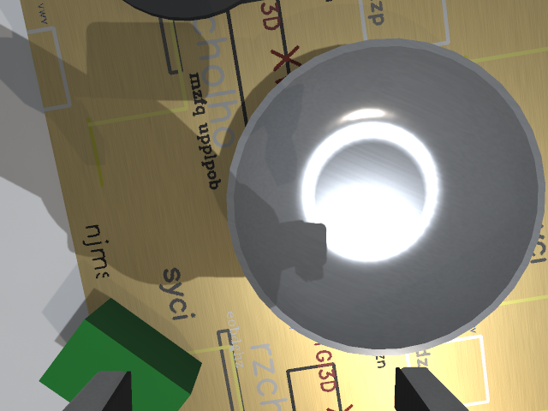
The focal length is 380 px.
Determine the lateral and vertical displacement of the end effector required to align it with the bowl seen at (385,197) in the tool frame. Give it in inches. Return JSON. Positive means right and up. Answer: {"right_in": 2.3, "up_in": 1.9}
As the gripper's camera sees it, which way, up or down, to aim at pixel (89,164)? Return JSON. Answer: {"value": "up"}
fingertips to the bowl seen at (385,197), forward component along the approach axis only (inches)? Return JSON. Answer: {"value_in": 3.2}
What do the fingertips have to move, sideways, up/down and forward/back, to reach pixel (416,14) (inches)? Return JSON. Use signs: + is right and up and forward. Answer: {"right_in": 2.9, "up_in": 5.2, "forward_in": 3.3}
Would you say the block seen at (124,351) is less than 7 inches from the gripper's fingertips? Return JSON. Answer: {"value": true}
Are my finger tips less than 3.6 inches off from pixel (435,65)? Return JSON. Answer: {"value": false}
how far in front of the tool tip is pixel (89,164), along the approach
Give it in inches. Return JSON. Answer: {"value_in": 3.5}
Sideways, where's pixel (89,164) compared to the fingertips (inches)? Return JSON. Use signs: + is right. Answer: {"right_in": -3.3}
